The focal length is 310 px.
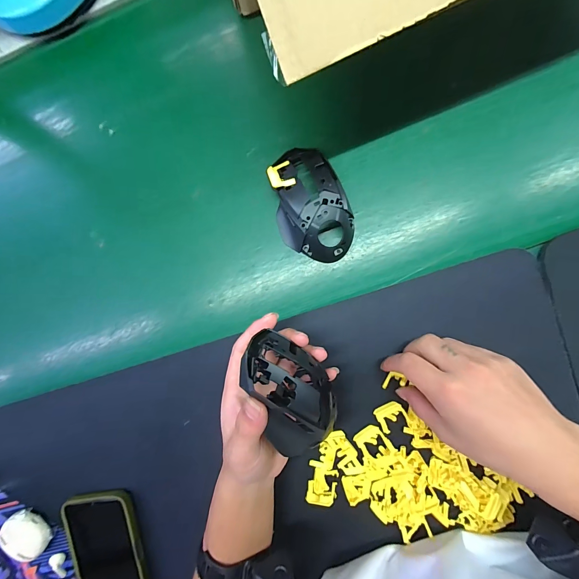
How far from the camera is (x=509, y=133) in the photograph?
31.4 cm

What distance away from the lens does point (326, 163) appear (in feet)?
1.05

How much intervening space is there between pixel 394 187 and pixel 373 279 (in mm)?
98

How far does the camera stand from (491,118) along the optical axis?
0.32 meters

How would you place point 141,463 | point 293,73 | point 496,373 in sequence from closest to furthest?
point 293,73 < point 496,373 < point 141,463

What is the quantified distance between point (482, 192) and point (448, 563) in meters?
0.34

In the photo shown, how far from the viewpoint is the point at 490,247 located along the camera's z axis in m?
0.30

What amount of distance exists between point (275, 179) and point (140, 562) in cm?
44.2

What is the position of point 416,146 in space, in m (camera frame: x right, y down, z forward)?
(0.130, -0.144, 0.324)

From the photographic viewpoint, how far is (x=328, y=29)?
195mm

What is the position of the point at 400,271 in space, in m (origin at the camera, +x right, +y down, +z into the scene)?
(0.115, -0.017, 0.321)

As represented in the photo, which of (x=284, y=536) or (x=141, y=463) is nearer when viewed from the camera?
(x=284, y=536)

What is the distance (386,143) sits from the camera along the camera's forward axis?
12.93 inches

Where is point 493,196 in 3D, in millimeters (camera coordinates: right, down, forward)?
(203, -91, 312)

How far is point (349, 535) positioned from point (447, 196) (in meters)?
0.37

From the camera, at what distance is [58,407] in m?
0.35

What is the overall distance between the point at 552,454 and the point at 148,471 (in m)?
0.39

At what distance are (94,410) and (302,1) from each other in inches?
16.61

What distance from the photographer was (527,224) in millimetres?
303

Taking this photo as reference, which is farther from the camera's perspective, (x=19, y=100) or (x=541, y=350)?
(x=19, y=100)

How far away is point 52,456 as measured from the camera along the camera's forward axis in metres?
0.36

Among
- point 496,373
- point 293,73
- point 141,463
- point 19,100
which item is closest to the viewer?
point 293,73
